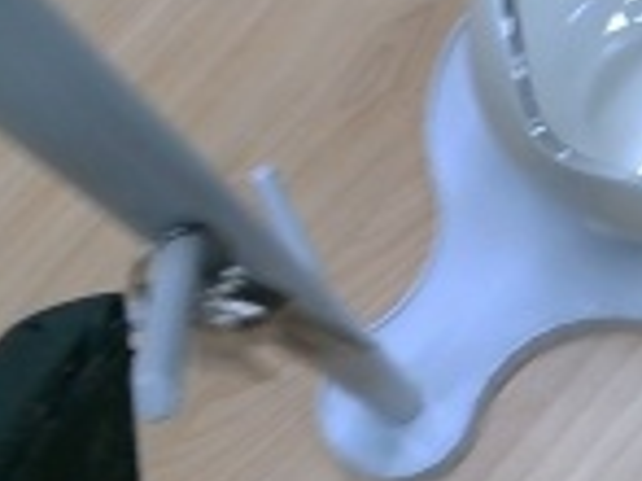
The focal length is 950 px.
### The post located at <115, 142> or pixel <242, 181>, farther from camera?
pixel <242, 181>

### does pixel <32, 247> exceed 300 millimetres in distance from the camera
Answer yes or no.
yes

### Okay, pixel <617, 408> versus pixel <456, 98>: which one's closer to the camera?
pixel <617, 408>

